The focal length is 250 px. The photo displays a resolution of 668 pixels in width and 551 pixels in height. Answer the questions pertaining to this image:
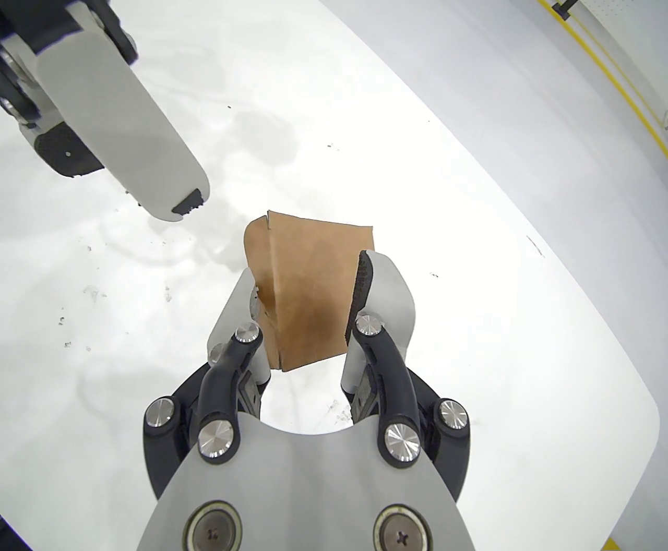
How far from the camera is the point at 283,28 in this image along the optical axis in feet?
0.934

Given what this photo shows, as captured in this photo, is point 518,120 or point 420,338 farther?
point 518,120

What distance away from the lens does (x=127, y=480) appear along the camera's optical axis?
19.5cm

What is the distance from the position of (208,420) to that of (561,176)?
6.170ft

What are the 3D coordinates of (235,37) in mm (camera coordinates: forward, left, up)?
(273, 96, 264)

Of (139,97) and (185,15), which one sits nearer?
(139,97)

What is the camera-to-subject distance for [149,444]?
0.066 metres

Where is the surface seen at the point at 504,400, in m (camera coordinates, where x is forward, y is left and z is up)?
(0.260, -0.203, -0.147)

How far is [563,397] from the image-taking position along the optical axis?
0.893ft

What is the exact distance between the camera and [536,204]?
1209 millimetres

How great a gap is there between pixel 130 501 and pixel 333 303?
247mm

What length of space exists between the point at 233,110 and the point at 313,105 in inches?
3.45

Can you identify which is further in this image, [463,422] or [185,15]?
[185,15]

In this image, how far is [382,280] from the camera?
0.097 metres

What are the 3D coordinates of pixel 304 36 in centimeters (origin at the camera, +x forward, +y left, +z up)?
(28.7, 1.8, 27.8)

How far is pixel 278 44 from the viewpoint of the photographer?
28.0 cm

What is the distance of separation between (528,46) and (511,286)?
6.844 ft

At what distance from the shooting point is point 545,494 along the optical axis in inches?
9.83

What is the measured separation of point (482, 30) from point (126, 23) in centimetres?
194.4

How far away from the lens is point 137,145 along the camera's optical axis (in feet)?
0.210

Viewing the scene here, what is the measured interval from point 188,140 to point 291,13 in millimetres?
215

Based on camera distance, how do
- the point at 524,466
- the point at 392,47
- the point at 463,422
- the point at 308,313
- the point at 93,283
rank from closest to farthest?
the point at 463,422, the point at 308,313, the point at 93,283, the point at 524,466, the point at 392,47

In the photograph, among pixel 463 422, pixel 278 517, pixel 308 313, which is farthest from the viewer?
pixel 308 313
